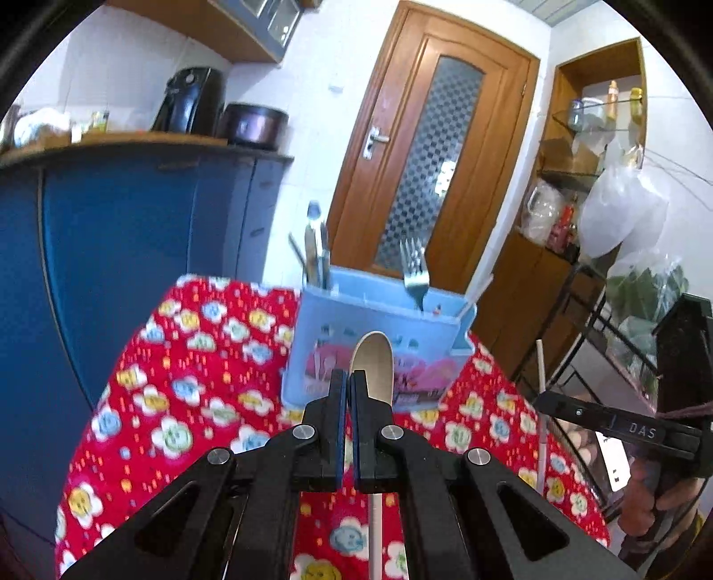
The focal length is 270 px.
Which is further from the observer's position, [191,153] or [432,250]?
[432,250]

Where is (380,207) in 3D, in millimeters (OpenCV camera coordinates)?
(154, -513, 1364)

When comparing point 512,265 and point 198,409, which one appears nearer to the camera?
point 198,409

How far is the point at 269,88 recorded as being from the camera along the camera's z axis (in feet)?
3.555

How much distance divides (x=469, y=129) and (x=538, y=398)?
4.766 ft

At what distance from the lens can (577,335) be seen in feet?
2.144

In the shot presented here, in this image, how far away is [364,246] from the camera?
146.6 cm

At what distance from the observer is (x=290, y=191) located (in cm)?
135.7

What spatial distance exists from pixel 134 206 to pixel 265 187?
2.603 feet

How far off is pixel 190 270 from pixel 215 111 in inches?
23.08

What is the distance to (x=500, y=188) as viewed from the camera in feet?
4.072

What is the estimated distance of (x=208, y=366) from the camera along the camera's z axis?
0.933 ft

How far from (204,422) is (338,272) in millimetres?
195

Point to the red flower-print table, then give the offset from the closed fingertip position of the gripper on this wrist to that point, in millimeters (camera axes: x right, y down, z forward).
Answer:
(187, 393), offset (-169, 56, 109)

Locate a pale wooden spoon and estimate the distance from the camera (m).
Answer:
(373, 370), 0.130 m

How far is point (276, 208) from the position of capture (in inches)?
55.11

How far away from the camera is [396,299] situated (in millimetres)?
295

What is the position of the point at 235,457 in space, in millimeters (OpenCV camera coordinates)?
(-35, 45, 68)

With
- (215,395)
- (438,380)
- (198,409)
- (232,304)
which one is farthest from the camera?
(232,304)
